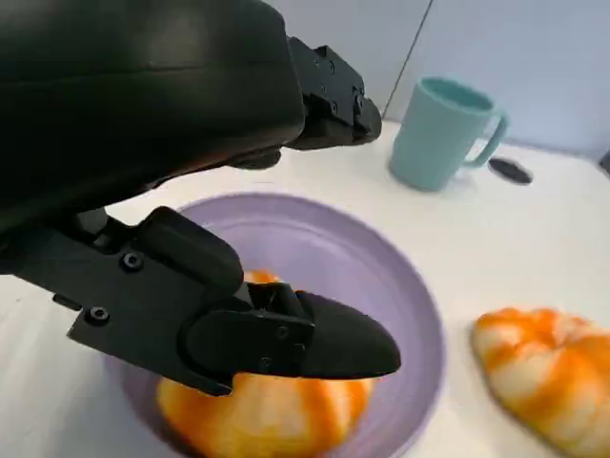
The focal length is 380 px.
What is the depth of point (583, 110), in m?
0.49
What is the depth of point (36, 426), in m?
0.17
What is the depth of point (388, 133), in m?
0.45
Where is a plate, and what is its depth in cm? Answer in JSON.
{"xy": [329, 255], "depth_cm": 26.8}
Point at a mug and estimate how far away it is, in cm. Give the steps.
Position in the image: (448, 114)
Endpoints: (428, 190), (469, 88)
Span in the image = √((469 − 428)² + (190 − 88)²) = 110 px
True span ≈ 10.2 cm
Distance = focal length × true span ÷ span in the image = 380 × 10.2 ÷ 110 = 35.2 cm
